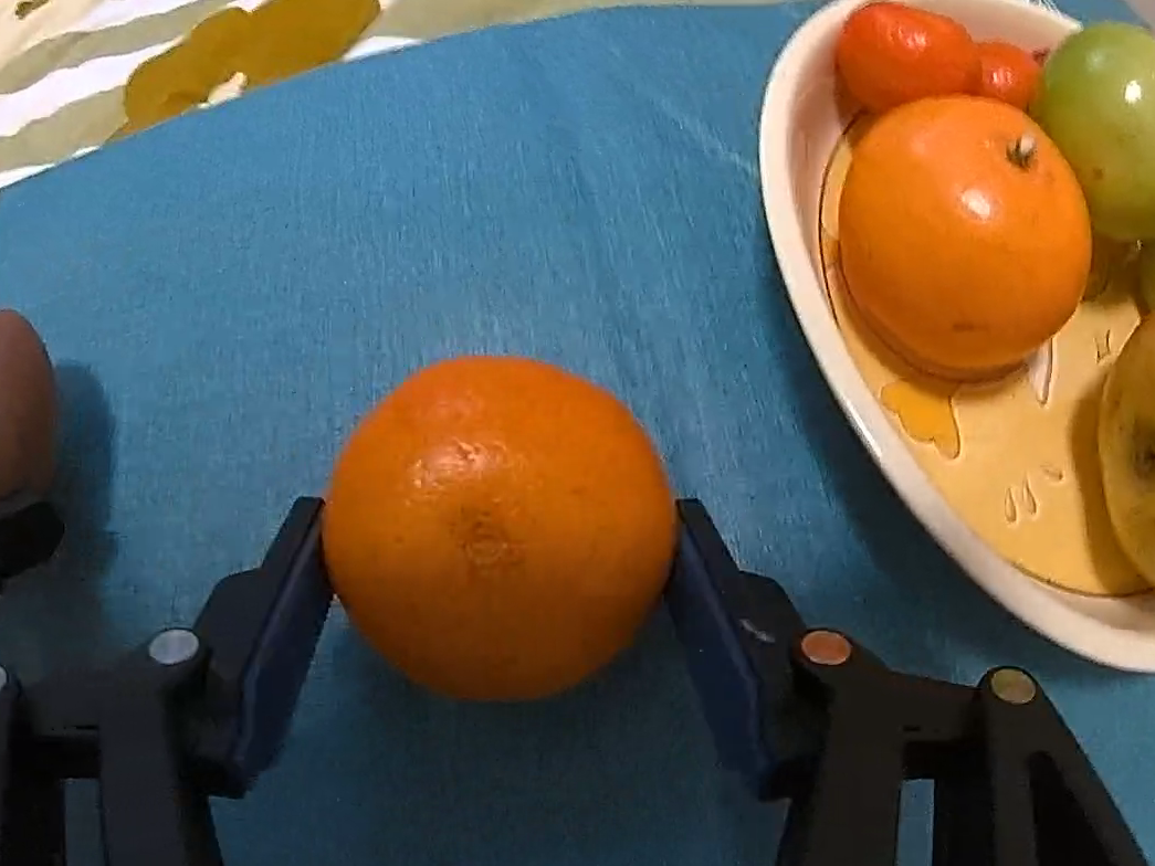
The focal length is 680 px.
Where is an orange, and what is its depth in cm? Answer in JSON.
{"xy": [501, 511], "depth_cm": 9.3}
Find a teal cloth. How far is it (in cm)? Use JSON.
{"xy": [243, 272], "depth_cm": 17.9}
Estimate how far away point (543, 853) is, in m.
0.104
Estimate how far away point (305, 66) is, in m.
0.503
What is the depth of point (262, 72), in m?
0.513
